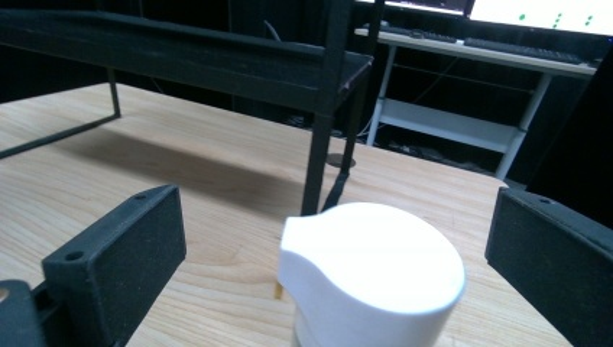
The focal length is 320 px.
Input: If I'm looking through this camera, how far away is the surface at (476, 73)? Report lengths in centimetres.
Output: 143.2 centimetres
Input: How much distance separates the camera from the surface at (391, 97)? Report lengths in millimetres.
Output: 1627 millimetres
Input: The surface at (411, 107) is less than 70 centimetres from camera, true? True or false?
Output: False
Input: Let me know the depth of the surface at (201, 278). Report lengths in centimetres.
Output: 21.5 centimetres
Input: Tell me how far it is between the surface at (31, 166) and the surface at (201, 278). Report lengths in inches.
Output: 9.1 inches
